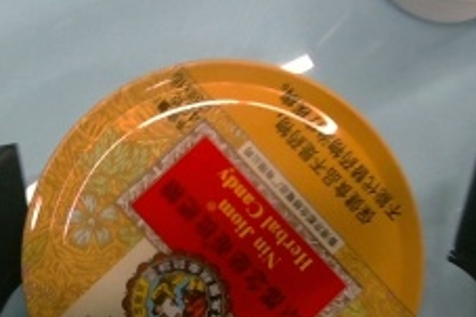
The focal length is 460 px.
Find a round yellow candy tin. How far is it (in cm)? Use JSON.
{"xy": [225, 244], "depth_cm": 7.9}
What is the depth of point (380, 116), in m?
0.109
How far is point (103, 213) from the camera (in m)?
0.078
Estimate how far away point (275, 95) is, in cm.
8.0
